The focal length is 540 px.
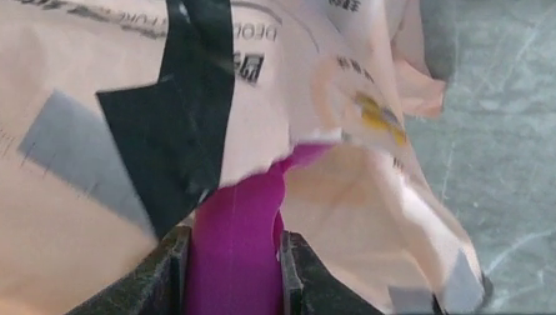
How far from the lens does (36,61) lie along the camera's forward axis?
14.1cm

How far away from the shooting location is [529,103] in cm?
29.6

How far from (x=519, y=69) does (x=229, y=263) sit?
0.228 m

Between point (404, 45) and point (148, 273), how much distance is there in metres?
0.204

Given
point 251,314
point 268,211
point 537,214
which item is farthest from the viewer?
point 537,214

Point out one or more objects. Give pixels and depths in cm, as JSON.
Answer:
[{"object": "magenta scoop handle", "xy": [234, 291], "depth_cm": 11.7}]

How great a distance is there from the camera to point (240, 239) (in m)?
0.127

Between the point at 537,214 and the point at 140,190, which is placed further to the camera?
the point at 537,214

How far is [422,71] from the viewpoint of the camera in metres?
0.291

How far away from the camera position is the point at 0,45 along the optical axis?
0.143 metres

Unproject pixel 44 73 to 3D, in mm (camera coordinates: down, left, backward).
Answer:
(-22, 61, -140)

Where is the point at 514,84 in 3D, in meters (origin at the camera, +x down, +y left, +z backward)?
(-0.039, -0.126, -0.294)

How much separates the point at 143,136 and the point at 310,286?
2.41 inches

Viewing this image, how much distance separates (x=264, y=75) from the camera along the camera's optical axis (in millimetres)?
145

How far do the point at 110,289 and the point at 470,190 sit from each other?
0.881 ft

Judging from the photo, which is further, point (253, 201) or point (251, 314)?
point (253, 201)

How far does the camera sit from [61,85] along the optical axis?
139mm

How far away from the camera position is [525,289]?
1.136 feet
